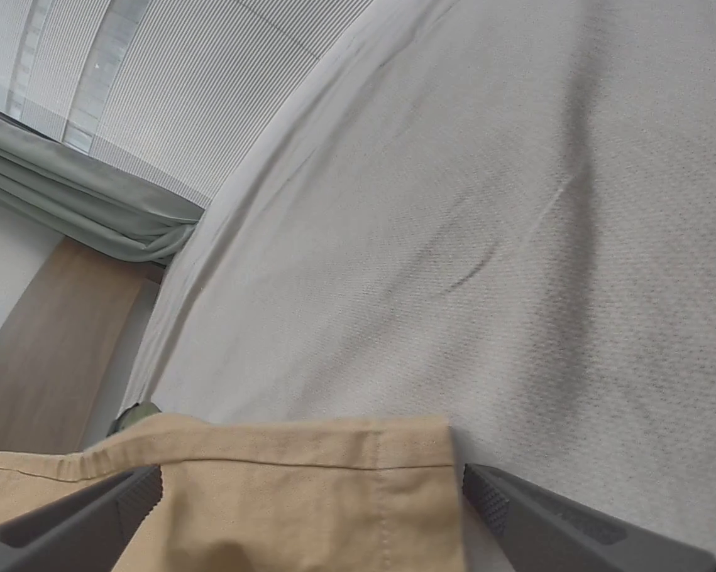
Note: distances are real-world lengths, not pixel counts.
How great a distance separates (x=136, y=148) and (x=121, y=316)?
66.1 cm

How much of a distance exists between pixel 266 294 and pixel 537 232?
0.757 feet

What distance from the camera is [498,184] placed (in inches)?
5.53

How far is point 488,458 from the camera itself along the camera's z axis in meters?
0.092

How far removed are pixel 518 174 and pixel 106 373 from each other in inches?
48.41

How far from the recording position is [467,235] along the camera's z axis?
0.468ft

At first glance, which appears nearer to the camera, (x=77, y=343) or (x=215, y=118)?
(x=77, y=343)

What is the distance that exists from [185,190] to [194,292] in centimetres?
88.4

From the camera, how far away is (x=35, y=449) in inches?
22.02

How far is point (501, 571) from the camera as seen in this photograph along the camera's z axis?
70mm

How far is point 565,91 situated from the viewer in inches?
5.10

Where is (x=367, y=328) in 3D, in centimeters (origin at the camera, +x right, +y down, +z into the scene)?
(0.5, 2.1, 16.5)

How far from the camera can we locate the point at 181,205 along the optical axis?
1.150 metres

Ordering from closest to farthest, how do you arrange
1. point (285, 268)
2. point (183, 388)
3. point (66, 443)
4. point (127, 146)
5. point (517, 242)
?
1. point (517, 242)
2. point (285, 268)
3. point (183, 388)
4. point (66, 443)
5. point (127, 146)

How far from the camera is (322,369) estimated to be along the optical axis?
0.581ft

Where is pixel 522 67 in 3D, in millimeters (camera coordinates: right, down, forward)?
(97, -125, 160)

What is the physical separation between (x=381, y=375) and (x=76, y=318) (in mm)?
1225

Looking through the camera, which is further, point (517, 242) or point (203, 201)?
point (203, 201)

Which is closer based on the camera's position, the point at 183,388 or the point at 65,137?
the point at 183,388

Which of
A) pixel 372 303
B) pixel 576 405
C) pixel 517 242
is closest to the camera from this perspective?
pixel 576 405

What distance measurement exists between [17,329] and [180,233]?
698 millimetres

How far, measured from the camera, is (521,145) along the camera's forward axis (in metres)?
0.139

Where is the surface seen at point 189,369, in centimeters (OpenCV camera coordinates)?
(-22.3, 11.1, 38.8)
